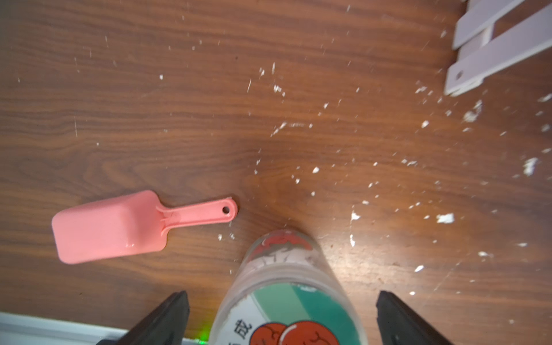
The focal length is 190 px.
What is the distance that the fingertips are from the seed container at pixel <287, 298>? Approximately 0.8 centimetres.
